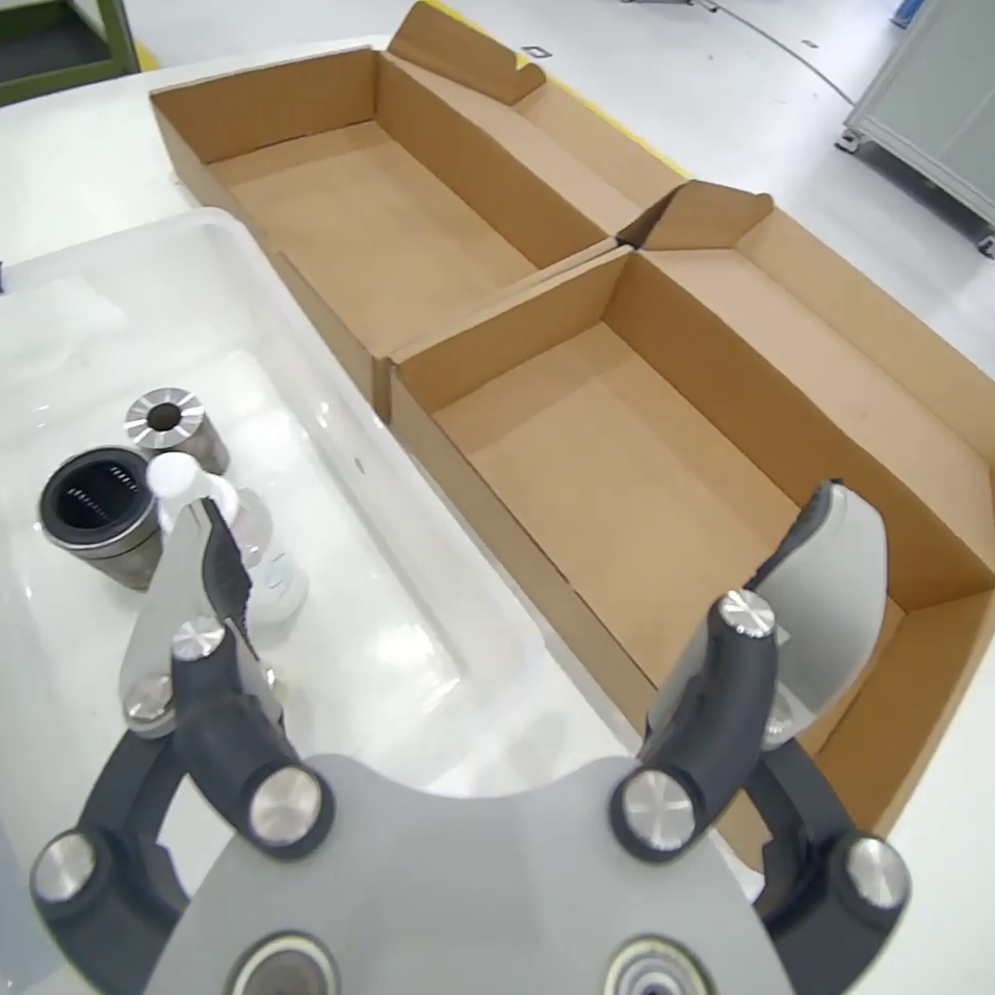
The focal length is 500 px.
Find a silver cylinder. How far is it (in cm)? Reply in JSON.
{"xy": [98, 507], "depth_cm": 24.2}
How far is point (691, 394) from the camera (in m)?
0.378
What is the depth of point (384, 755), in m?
0.245
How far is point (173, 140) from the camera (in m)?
0.370
